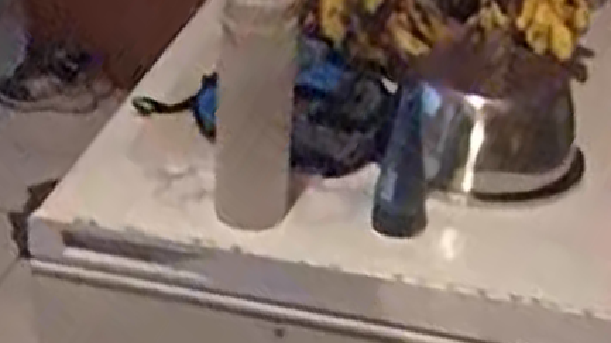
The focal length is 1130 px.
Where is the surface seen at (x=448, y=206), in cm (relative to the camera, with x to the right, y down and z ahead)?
(13.0, 3.3, 105.4)

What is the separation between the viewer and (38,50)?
101.69 inches

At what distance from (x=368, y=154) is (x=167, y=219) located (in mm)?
211

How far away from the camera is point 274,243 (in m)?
0.981

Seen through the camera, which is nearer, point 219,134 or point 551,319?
point 551,319

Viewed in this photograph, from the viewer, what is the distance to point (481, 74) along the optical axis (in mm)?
1191

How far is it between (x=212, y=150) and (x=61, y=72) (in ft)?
5.069

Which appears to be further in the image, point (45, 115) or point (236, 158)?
point (45, 115)

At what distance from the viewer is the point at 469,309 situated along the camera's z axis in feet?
3.033

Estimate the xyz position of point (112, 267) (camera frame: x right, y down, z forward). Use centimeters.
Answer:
(-17.6, 8.7, 102.0)

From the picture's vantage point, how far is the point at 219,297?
999 mm

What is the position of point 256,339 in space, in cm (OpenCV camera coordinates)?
(-4.4, 15.0, 100.3)

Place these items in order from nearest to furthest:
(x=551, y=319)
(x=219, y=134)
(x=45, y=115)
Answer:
(x=551, y=319) < (x=219, y=134) < (x=45, y=115)

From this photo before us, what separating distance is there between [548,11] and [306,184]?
11.62 inches

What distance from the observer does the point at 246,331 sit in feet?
3.298

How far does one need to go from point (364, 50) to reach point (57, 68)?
1.494 metres

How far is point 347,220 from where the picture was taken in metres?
1.012

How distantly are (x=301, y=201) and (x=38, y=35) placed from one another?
1649 mm

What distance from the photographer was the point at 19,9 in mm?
2579

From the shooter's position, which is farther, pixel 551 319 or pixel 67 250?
pixel 67 250

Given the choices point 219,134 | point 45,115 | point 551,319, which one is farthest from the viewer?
point 45,115

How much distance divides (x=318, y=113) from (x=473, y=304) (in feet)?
1.006

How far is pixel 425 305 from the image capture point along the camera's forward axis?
92.7 centimetres
